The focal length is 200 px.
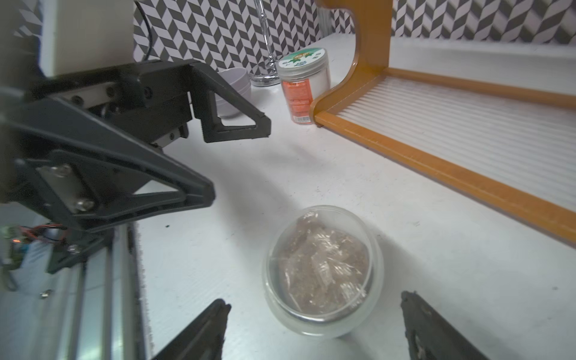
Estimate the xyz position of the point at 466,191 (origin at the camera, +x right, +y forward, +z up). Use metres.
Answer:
(0.149, 0.178, -0.004)

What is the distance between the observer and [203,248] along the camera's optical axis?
0.731 ft

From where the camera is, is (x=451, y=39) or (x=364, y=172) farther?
(x=451, y=39)

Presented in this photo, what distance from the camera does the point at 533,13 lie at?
0.356m

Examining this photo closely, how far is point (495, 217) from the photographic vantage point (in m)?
0.175

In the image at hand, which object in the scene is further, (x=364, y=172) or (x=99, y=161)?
(x=364, y=172)

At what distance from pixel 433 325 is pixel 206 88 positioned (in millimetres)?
218

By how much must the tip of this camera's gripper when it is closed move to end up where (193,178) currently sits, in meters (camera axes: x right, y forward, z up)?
(-0.063, 0.016, 0.055)

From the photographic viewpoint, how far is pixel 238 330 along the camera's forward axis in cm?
16.3

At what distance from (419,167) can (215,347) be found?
0.215m

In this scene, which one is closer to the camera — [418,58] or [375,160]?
[375,160]

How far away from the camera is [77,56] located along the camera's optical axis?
0.120 meters

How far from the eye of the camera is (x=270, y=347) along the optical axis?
15.1 cm

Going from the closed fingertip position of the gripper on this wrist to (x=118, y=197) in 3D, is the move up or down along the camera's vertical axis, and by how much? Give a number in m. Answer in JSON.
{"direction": "up", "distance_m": 0.045}

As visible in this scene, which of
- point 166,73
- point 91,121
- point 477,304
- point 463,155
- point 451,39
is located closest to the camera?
point 91,121

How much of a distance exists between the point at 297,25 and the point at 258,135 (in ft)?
2.153

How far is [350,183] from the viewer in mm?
236

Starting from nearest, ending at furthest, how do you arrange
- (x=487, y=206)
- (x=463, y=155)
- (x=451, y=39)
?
(x=487, y=206) → (x=463, y=155) → (x=451, y=39)

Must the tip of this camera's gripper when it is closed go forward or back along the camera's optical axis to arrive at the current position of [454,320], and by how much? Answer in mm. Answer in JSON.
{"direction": "forward", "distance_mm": 43}

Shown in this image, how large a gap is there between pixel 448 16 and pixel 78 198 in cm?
67.4

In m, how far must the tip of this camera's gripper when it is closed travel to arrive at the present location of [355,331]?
0.078

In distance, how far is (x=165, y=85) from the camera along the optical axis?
0.532ft

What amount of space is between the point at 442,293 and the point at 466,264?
1.25 inches

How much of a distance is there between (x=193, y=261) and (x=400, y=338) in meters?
0.198

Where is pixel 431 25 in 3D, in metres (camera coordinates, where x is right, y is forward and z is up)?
(0.317, 0.480, 0.360)

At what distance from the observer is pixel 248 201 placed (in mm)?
253

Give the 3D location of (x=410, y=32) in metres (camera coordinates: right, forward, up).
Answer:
(0.290, 0.521, 0.374)
